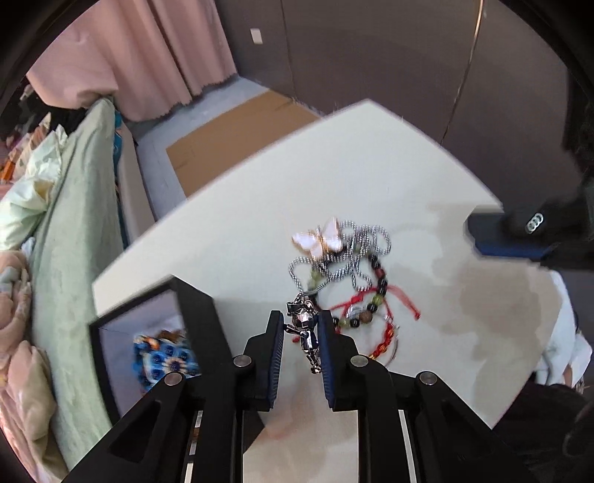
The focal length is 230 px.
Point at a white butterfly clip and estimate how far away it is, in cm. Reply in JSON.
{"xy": [320, 242], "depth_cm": 17.9}
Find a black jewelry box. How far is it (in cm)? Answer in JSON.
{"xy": [114, 359], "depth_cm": 12.8}
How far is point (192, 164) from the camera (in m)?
0.867
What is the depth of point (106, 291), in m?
0.191
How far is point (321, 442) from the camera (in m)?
0.127
